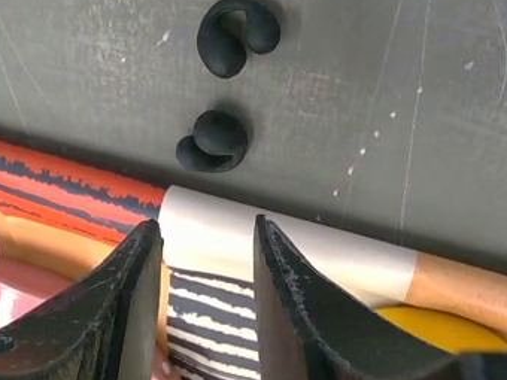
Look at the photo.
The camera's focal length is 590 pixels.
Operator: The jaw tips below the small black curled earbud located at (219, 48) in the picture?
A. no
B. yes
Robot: B
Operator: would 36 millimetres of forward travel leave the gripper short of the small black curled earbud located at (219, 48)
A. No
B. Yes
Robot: B
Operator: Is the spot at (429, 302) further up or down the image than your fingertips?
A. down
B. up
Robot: A
